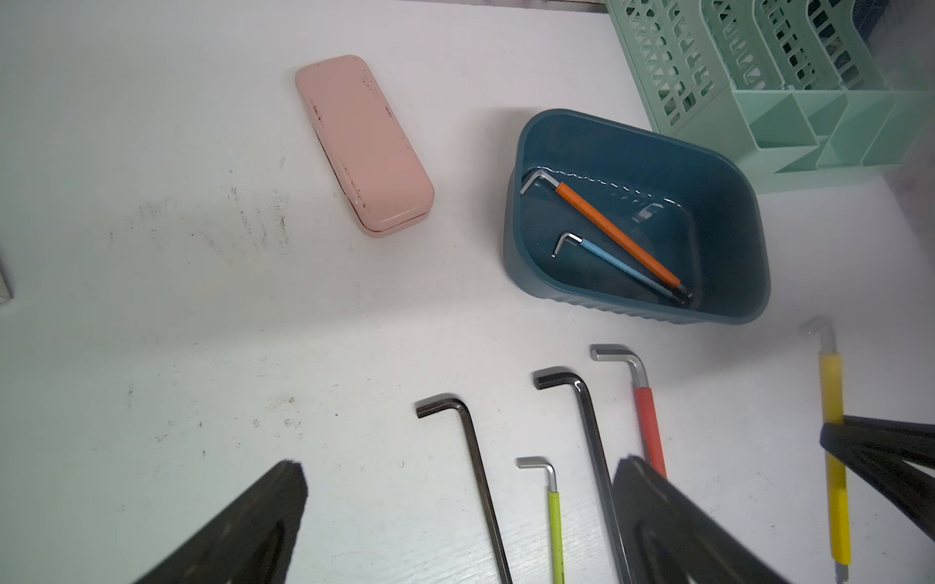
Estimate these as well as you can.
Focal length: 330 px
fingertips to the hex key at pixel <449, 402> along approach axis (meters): 0.139
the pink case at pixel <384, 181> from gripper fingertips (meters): 0.245
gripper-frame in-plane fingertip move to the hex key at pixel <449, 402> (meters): left 0.010 and down 0.112
